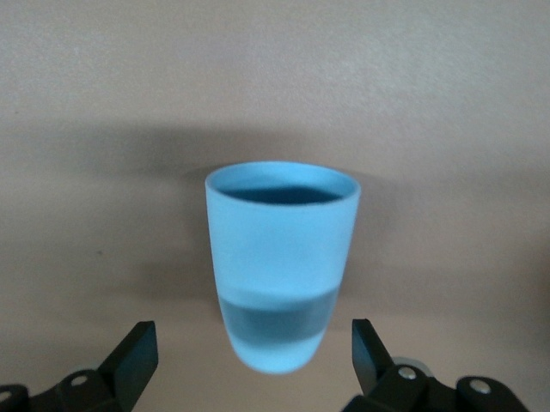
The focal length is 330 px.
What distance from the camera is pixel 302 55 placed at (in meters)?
0.191

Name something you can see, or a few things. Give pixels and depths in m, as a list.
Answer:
- cup (283, 257): 0.157 m

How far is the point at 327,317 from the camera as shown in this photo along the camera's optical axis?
0.195 metres

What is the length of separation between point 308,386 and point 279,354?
0.095 metres

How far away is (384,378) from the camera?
104mm

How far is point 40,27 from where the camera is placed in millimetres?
192

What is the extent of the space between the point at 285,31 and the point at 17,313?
275 millimetres

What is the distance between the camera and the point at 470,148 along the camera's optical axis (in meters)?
0.201

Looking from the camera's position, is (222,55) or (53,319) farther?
(53,319)

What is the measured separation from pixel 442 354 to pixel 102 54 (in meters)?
0.304

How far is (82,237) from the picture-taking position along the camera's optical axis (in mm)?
228

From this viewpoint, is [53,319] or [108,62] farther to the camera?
[53,319]

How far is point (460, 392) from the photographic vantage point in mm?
97

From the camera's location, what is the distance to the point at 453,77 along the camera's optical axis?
190 mm

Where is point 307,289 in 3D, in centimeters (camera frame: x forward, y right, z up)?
(16.8, 1.5, -4.2)

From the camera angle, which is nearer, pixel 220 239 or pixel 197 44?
pixel 220 239

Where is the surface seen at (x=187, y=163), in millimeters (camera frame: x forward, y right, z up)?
(211, -57, 28)

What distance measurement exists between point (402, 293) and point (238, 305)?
0.121 meters
